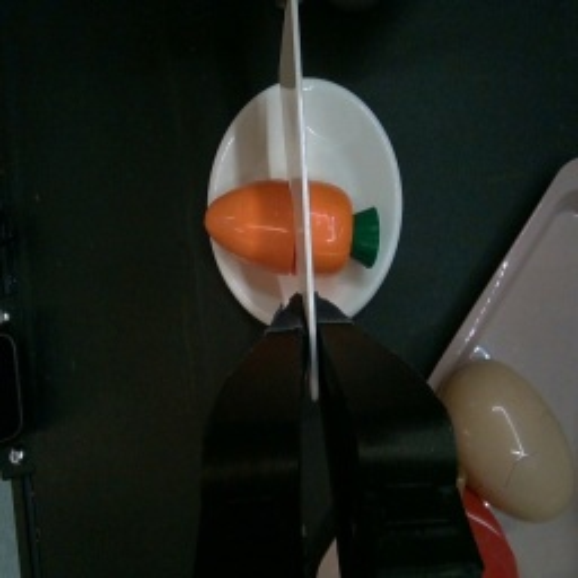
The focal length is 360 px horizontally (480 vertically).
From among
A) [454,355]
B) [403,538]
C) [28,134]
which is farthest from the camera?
[28,134]

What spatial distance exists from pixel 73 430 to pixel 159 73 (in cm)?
18.0

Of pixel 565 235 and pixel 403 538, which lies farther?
pixel 565 235

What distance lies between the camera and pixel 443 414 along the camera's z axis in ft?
0.243

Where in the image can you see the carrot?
(283, 222)

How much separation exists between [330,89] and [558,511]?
0.202 m

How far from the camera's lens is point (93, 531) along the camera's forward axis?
0.212 meters

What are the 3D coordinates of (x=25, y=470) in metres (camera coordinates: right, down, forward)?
(-0.162, 0.084, 0.216)

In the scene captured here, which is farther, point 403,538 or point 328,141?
point 328,141

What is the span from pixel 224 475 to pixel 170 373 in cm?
15.7

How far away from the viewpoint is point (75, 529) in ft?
0.699

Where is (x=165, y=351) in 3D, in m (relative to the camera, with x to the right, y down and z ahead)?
(-0.075, 0.028, 0.217)

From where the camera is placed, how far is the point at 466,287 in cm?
20.7

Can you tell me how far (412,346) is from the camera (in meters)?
0.206

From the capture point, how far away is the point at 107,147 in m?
0.231

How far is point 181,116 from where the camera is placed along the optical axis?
0.229 m

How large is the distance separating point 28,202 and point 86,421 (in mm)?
116

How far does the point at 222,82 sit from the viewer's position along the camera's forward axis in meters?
0.228
